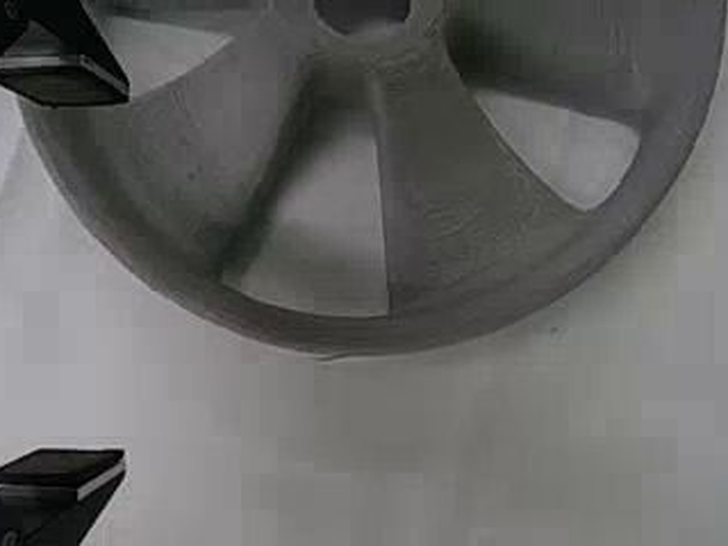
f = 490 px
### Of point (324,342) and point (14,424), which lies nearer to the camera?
point (324,342)

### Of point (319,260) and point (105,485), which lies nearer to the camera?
point (105,485)

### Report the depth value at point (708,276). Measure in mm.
233 millimeters

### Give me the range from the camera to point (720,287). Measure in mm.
233 millimeters

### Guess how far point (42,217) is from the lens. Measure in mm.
242 millimeters

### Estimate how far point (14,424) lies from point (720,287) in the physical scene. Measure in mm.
345 millimeters

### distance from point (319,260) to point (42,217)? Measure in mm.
141 millimeters

